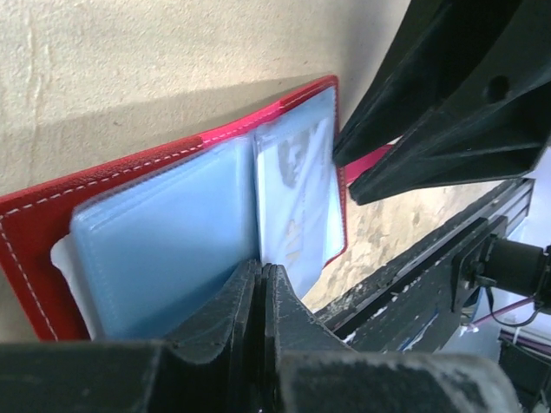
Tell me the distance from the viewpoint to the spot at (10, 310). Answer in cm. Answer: 10.8 centimeters
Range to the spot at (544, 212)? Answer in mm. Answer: 671 millimeters
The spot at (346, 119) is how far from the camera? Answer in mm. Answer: 208 millimeters
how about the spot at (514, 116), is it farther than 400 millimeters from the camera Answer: no
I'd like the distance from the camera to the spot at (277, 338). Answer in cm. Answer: 7.4 centimeters
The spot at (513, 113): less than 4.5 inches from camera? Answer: no
